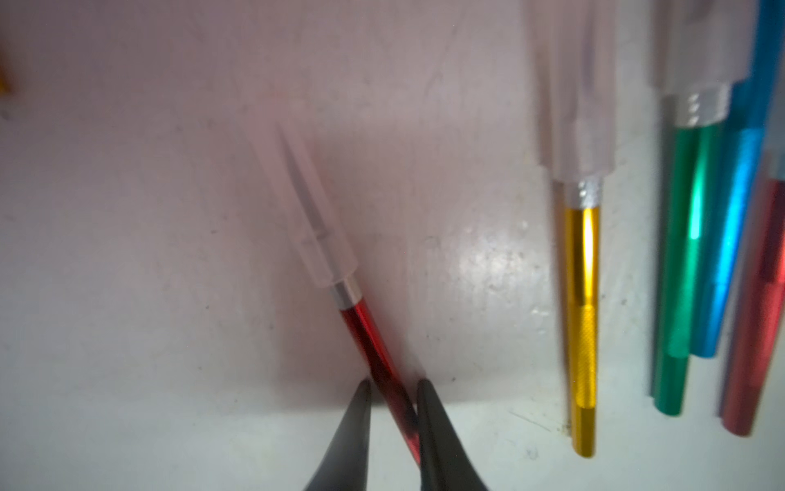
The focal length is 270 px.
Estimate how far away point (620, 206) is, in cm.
7.6
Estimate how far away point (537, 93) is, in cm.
6.5
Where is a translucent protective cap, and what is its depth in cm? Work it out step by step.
Pixel: (582, 21)
Edge pixels: (550, 91), (614, 91)
Span in pixels = 614 - 550 = 64 px
Physical span ~ 1.5 cm
Distance from the camera = focal length * physical span / span in pixels = 270 * 1.5 / 64 = 6.3 cm
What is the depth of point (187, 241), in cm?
7.4
